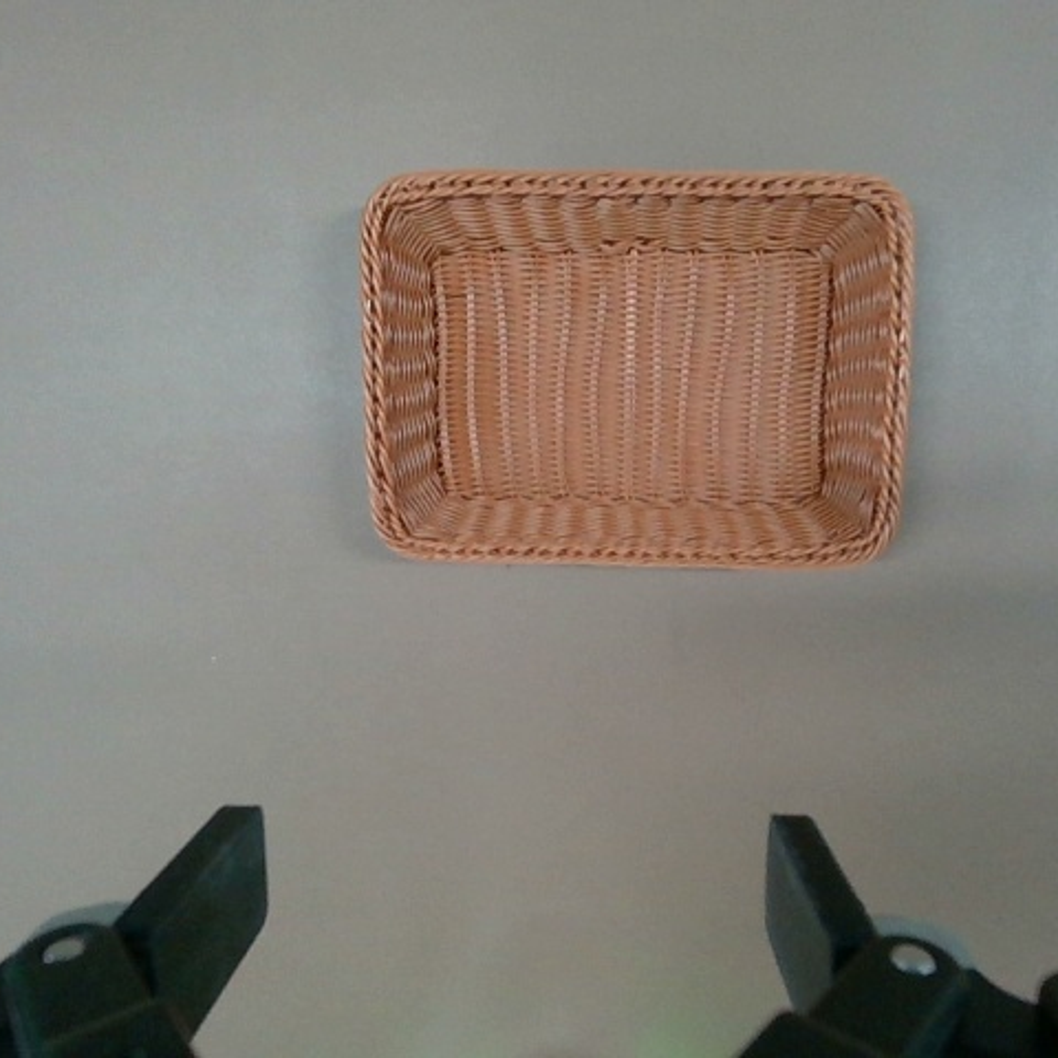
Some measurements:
**Question:** Does the brown basket at [635, 188] surpass 30 cm in width?
**Answer:** no

**Question:** How long do you think the brown basket at [635, 188] is? Answer in cm. Tell me briefly.
**Answer:** 34.8 cm, roughly.

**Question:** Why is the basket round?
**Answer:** The basket isn't round; it's rectangular with rounded corners.

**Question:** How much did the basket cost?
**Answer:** Can't tell from the photo.

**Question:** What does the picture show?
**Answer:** An empty brown woven basket sits on a plain grey surface, with two dark gripper fingers at the bottom corners.

